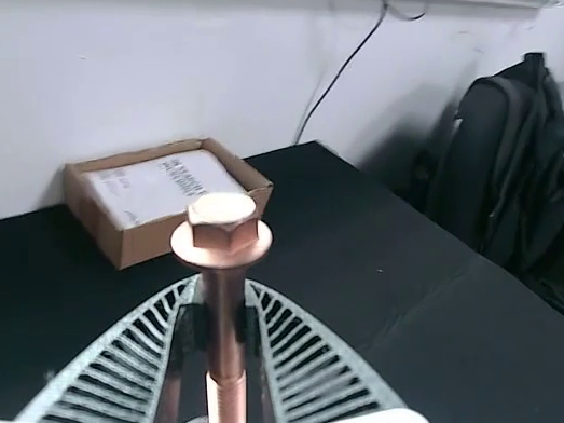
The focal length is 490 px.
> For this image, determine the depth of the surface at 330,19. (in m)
0.63 meters.
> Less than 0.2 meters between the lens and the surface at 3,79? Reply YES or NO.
NO.
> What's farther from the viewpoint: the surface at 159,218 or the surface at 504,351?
The surface at 504,351.
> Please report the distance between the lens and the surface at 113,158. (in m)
0.51 meters.
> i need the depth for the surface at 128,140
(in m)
0.53 meters.
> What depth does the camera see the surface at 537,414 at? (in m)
0.50 meters.
